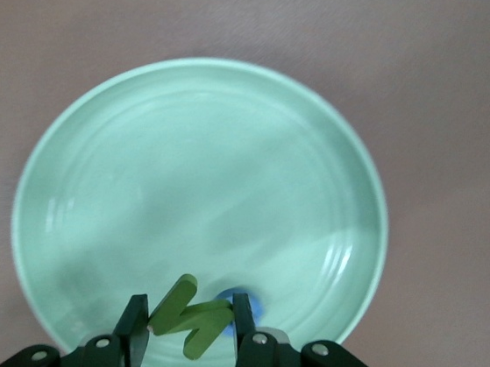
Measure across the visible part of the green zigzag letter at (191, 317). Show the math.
Physical size ≈ 3.0 cm
Edges: (164, 298), (217, 336)
Size in pixels = √((217 − 164)² + (336 − 298)²) = 65 px
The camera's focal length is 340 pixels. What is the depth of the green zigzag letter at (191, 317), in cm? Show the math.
Distance = focal length × physical size ÷ size in pixels = 340 × 3.0 ÷ 65 = 15.7 cm
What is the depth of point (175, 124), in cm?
18.4
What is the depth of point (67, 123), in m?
0.164
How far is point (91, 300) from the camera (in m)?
0.207
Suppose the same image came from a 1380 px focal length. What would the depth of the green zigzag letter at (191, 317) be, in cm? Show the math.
Distance = focal length × physical size ÷ size in pixels = 1380 × 3.0 ÷ 65 = 63.7 cm
